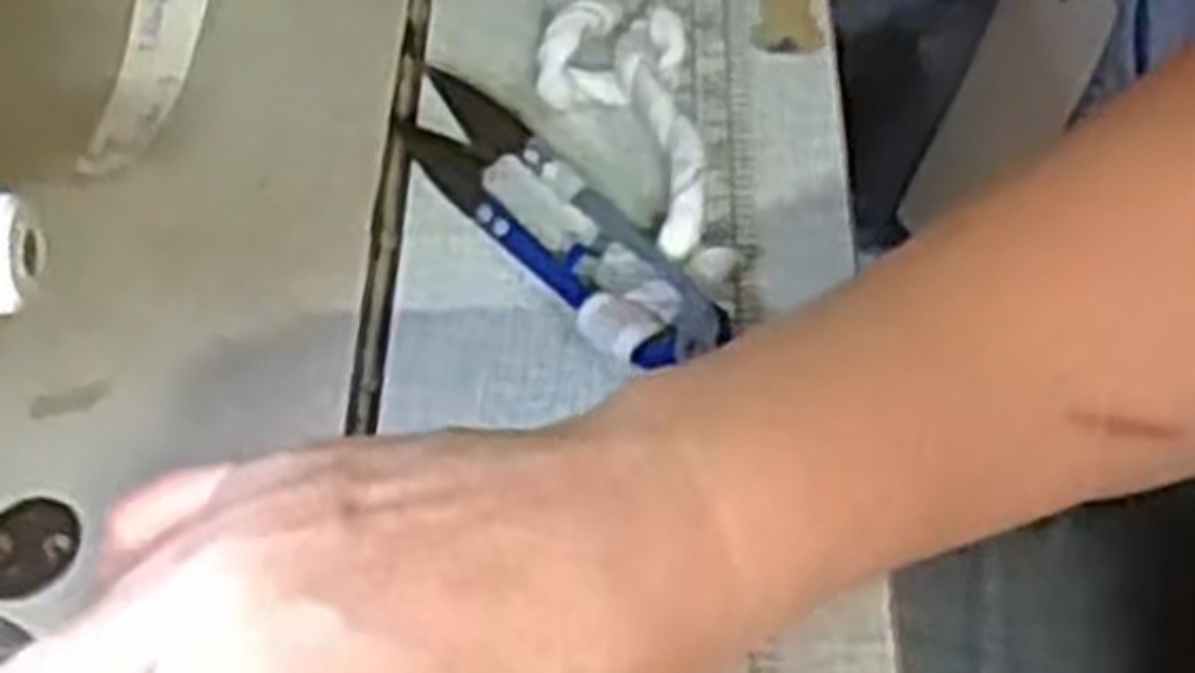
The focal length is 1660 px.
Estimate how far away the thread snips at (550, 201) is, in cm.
40.4
